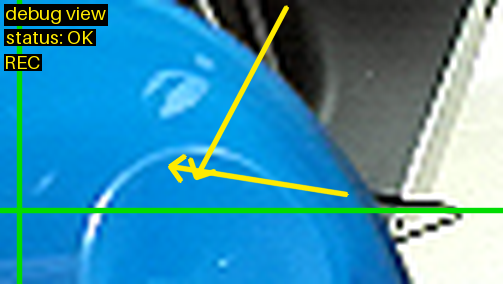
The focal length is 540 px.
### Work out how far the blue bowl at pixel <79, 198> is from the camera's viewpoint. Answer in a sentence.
Measured from the camera, the blue bowl at pixel <79, 198> is 17.9 centimetres away.

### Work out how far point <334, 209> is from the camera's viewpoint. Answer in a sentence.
Point <334, 209> appears at a camera distance of 11.8 centimetres.

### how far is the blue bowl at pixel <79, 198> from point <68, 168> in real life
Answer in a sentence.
The direct distance between point <68, 168> and the blue bowl at pixel <79, 198> works out to 1.1 centimetres.

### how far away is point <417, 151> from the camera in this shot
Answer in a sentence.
The camera is separated from point <417, 151> by 39.3 centimetres.

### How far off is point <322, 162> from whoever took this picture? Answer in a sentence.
Along the camera's viewing axis, point <322, 162> is 10.5 centimetres out.

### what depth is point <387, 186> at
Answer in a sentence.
Looking through the camera, point <387, 186> is about 40.8 centimetres away.

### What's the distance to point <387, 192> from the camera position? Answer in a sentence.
Seen from the camera, point <387, 192> lies at a depth of 40.9 centimetres.

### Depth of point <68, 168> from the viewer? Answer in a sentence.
From the viewpoint of this photo, point <68, 168> is 17.4 centimetres away.

